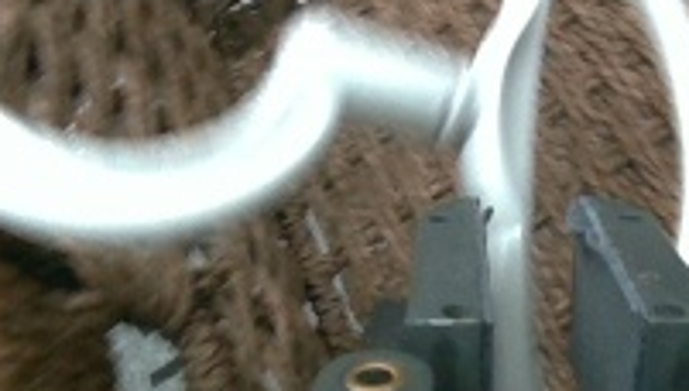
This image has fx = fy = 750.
How far away does the point at (687, 56) sit from the point where this was shot, in centimetres?
Answer:
I'd estimate 18.2 cm.
What's the length of the vector from the point at (203, 382) to the point at (166, 94), in centimetres?
Answer:
Straight line: 8.9 cm.
What distance is the point at (608, 5) from the camera at, in centimetres?
Answer:
Roughly 20.4 cm.
What's the camera depth reading for the point at (179, 22), in centimetres?
Answer:
24.5 cm from the camera.
Farther one, the point at (83, 269) or the point at (166, 94)?
Answer:
The point at (166, 94), by depth.
I want to know how far the point at (125, 42) is from the camera. [centimetres]
Answer:
It's about 20.3 cm away.
What's the camera's distance to the point at (203, 382), in centimetres?
Answer:
The point at (203, 382) sits about 14.6 cm away.
